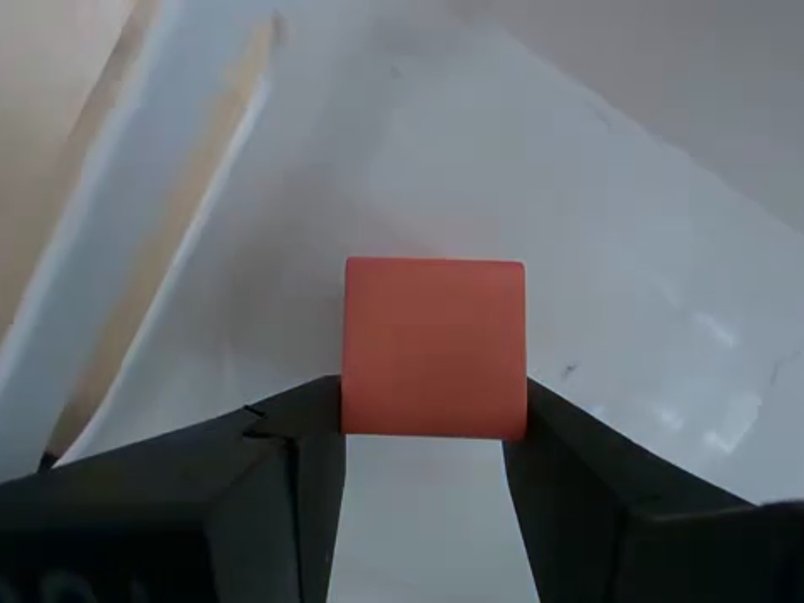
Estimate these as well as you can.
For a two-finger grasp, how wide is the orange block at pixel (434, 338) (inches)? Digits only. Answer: 1.1
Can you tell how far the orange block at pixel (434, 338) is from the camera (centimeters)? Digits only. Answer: 8.2
